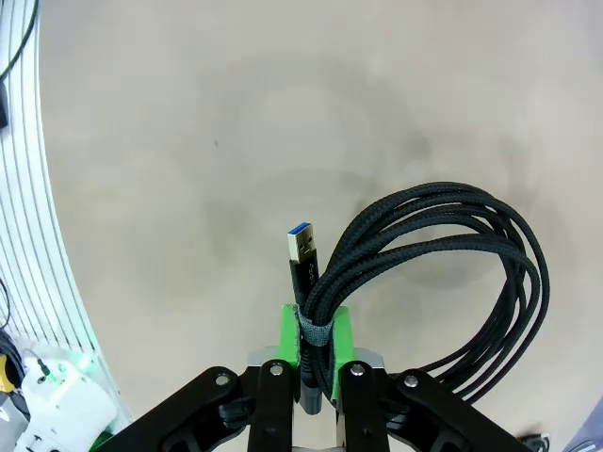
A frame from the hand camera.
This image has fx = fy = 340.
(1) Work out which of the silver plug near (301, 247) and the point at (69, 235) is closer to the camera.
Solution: The silver plug near (301, 247) is the nearer one.
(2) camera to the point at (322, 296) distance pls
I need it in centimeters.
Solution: The depth is 12.8cm.
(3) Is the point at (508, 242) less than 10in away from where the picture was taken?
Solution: yep
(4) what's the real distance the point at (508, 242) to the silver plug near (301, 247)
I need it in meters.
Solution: roughly 0.090m
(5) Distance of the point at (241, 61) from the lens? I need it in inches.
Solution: It's roughly 7.0in from the lens.
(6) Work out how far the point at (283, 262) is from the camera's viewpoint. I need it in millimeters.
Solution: Depth: 226mm.
